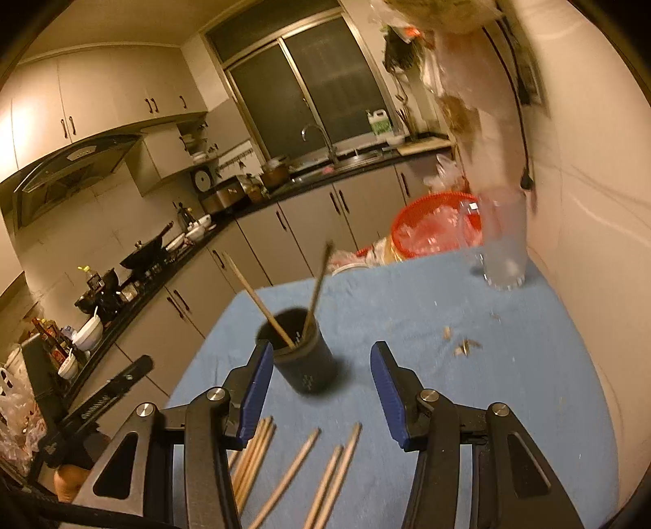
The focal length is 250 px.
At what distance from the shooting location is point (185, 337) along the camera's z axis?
3.599ft

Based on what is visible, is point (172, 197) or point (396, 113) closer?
point (396, 113)

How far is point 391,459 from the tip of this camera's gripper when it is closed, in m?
0.19

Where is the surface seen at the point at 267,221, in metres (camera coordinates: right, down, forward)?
(-0.344, -0.392, 1.569)

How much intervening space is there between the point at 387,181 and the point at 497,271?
42.07 inches

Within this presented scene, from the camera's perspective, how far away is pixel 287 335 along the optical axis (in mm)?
314

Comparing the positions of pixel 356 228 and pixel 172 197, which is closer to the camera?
pixel 356 228

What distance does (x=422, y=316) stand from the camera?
362 millimetres

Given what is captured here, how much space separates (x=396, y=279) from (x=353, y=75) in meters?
1.80

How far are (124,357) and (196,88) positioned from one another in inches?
83.05

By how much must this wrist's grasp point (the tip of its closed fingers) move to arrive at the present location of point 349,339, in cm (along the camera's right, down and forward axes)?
(4.4, 5.5, 25.4)

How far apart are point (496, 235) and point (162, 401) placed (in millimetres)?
1292

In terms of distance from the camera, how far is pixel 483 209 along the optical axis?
0.971 feet

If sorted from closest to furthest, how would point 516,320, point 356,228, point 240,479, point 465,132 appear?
point 240,479 < point 516,320 < point 465,132 < point 356,228

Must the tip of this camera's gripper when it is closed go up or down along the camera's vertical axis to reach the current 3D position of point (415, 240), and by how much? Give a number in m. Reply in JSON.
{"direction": "up", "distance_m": 0.148}

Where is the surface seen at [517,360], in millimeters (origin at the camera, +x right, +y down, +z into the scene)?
(244, 98, 228)

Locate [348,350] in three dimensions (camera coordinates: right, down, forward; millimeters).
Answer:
(41, 104, 366)

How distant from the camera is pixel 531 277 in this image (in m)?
0.31

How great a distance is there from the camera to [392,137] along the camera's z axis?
4.814ft

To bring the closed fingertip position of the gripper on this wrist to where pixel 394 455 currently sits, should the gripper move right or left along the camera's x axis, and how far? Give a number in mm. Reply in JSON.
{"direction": "right", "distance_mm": 77}

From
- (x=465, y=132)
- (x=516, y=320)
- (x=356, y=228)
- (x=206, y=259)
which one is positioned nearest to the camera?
(x=516, y=320)

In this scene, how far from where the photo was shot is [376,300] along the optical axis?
435mm

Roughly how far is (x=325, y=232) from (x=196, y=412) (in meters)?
1.52

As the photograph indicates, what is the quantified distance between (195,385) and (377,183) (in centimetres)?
126.7

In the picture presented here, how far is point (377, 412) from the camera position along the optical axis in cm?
26.4

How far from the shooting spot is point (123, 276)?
48.55 inches

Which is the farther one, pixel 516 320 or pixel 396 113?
pixel 396 113
